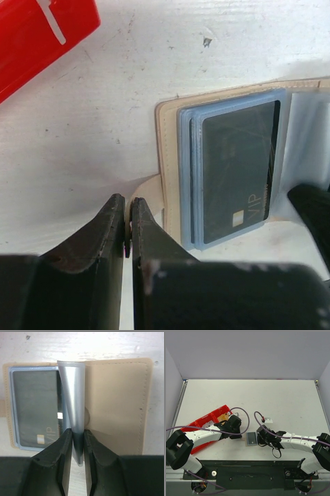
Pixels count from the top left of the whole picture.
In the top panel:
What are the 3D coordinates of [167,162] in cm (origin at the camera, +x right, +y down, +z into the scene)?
(0.1, -0.2, 17.3)

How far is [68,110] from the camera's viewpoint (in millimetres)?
141

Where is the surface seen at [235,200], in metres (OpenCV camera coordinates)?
(0.044, 0.023, 0.193)

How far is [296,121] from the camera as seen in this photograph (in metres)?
0.184

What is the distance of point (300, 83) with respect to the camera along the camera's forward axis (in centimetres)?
19.0

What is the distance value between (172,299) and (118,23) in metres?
0.134

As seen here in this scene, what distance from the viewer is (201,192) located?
18.4cm

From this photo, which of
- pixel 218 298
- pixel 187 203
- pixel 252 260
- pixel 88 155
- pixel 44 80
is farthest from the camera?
pixel 252 260

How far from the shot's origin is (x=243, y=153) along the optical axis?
18.3 cm

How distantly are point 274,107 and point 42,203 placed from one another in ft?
0.463

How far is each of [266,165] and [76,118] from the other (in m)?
0.118

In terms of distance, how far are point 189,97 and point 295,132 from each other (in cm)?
7.0

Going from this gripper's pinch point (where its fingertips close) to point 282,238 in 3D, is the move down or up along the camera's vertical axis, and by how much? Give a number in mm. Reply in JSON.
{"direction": "down", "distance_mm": 42}

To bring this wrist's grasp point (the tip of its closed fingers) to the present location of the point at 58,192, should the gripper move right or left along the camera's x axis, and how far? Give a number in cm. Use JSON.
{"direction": "left", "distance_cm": 3.9}

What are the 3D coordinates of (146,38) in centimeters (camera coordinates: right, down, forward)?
(-0.9, -6.1, 14.4)

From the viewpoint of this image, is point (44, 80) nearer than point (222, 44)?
Yes

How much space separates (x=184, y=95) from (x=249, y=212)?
0.089 metres

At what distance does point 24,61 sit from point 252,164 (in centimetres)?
14.0

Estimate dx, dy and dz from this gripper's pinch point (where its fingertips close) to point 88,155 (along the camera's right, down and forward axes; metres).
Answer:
(-0.022, -0.024, 0.006)

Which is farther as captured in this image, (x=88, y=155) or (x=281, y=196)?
(x=281, y=196)

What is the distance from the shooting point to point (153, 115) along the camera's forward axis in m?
0.161

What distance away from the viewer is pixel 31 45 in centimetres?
9.2

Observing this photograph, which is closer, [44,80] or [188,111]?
[44,80]

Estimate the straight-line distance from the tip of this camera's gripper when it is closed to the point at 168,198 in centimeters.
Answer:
3.9

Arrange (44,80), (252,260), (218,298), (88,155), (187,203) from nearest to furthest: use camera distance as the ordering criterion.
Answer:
(218,298) → (44,80) → (88,155) → (187,203) → (252,260)

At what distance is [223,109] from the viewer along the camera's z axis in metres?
0.170

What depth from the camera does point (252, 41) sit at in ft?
0.553
